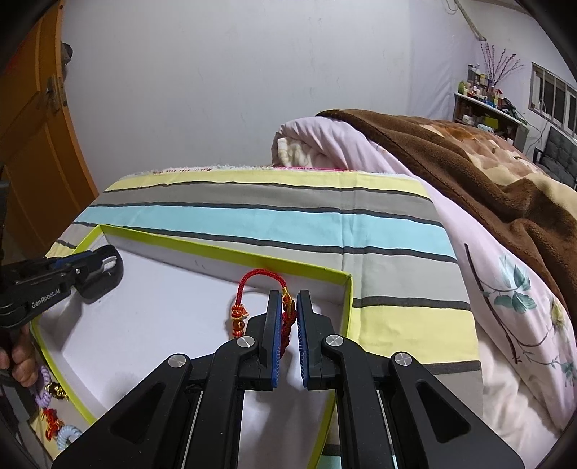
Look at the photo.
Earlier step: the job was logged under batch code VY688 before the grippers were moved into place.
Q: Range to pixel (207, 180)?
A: Around 29.7 centimetres.
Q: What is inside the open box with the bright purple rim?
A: The rim is yellow-green, not purple; a red bracelet is in view there.
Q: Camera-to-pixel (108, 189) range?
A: That's 34.4 centimetres.
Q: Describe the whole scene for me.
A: Two black grippers are working around a shallow open box on a bed, with a hand visible on the one at the left. A striped surface is behind the box, and a floral cover and a brown blanket lie to the right. Farther back are a pale wall, a wooden door, a shelf with small items and a window.
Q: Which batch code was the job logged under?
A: The job was logged under batch code VY688.
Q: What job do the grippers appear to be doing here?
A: They seem to be moving beaded bracelets into or out of a shallow white box.
